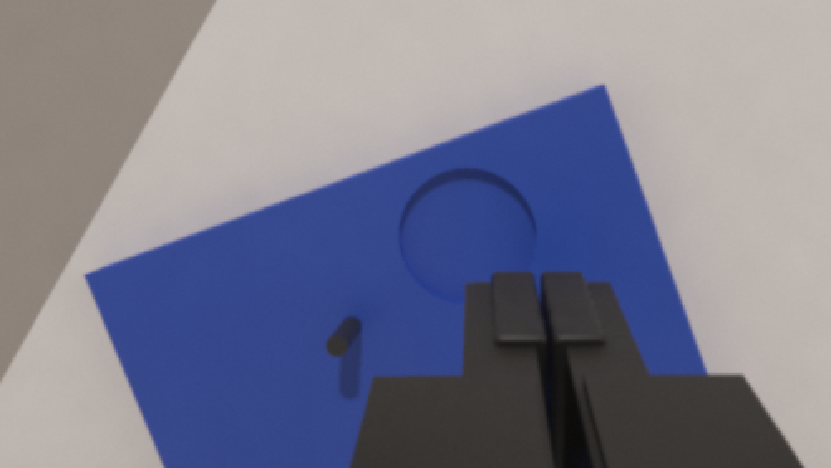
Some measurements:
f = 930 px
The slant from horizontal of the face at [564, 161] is 0 degrees.
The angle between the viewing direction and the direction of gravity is 13 degrees.
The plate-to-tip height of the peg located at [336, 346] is 0.6 in.
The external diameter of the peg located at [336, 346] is 0.2 in.
